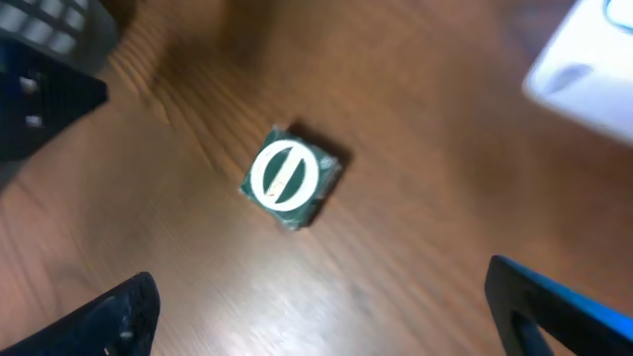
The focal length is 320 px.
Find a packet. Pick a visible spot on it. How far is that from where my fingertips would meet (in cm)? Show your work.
Where the fingertips would meet: pixel (312, 294), depth: about 9.5 cm
Packet: pixel (290, 178), depth: about 25.3 cm
Forward = object depth - fingertip depth = 25.3 - 9.5 = 15.8 cm
Right of the fingertips: about -1.8 cm
Down from the fingertips: about -3.3 cm
Distance = sqrt(forward^2 + right^2 + down^2) = sqrt(15.8^2 + (-1.8)^2 + (-3.3)^2) = 16.2 cm
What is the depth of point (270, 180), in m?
0.258
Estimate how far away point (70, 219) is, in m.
0.370
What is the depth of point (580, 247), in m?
0.203
